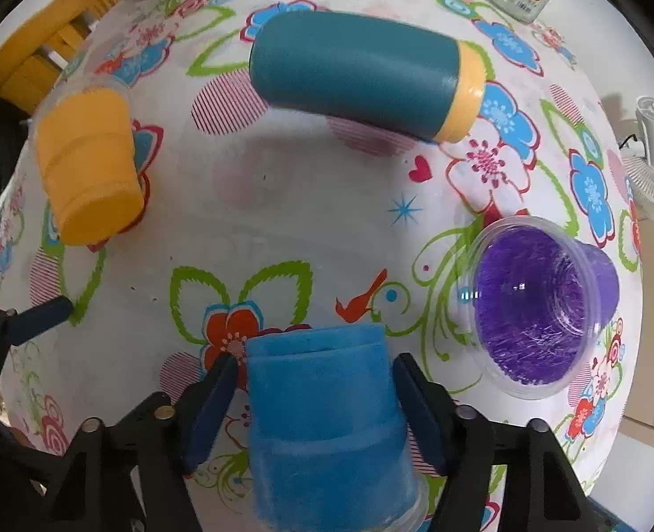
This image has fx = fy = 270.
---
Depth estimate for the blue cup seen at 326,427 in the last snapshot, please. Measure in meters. 0.079
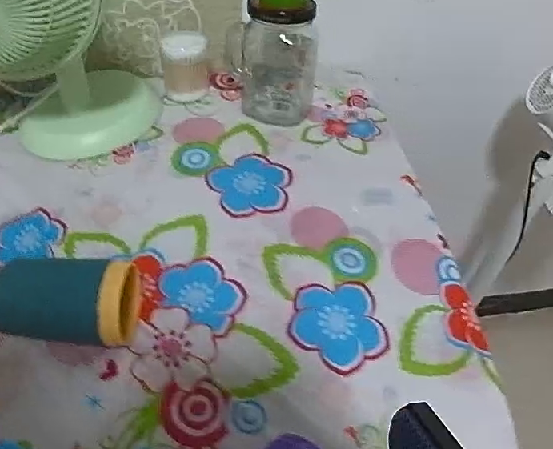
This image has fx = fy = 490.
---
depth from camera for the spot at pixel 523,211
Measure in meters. 0.718
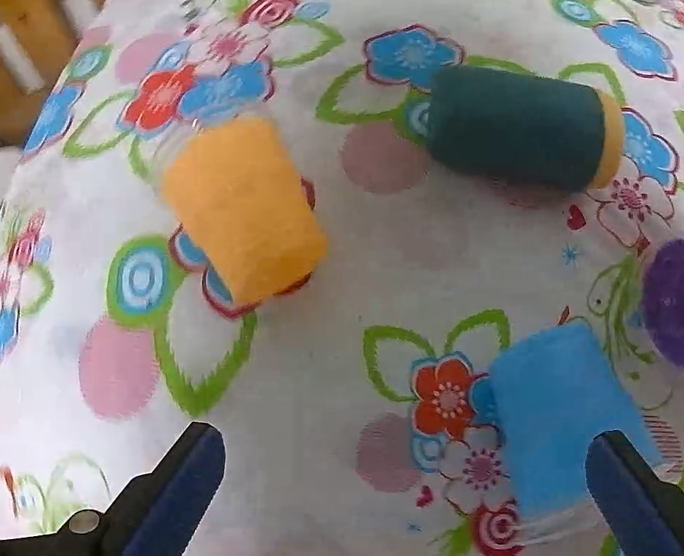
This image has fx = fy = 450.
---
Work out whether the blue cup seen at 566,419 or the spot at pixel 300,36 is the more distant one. spot at pixel 300,36
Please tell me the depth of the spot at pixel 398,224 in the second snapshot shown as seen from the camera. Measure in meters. 0.468
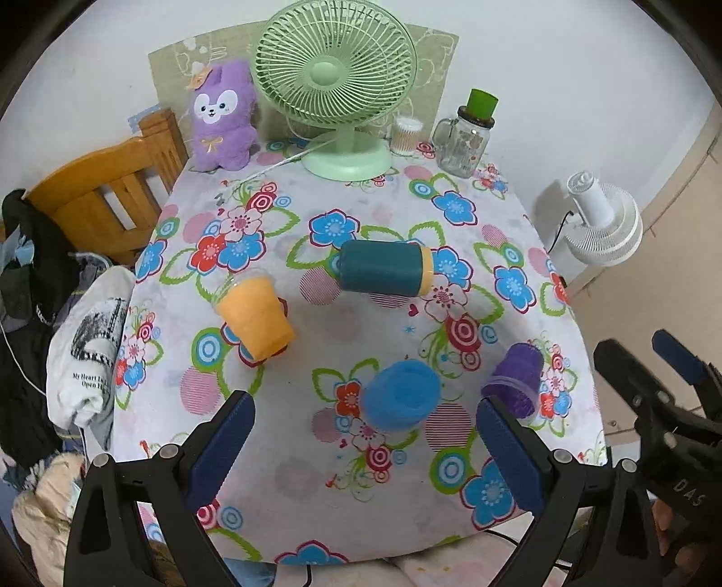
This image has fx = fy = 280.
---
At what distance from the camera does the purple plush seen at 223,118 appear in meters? 0.352
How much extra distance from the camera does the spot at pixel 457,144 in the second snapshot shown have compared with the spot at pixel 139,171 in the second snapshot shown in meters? 0.316
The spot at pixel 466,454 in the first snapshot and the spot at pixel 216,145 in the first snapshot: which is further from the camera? spot at pixel 216,145 in the first snapshot
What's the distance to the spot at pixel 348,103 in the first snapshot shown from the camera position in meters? 0.114
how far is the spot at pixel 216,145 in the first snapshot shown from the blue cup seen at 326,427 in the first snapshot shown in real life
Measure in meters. 0.152
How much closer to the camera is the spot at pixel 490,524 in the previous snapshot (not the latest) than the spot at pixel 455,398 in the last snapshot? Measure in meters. 0.120
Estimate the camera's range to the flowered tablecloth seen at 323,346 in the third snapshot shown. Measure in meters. 0.227
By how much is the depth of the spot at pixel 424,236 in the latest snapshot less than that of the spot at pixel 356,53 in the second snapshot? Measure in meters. 0.260
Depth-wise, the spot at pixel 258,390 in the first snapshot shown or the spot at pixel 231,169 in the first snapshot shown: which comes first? spot at pixel 258,390 in the first snapshot shown
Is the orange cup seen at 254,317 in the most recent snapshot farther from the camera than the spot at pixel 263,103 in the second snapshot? No.
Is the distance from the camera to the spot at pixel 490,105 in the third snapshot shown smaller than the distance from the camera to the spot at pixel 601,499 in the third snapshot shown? No.
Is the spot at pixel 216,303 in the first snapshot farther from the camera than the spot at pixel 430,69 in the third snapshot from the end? No.
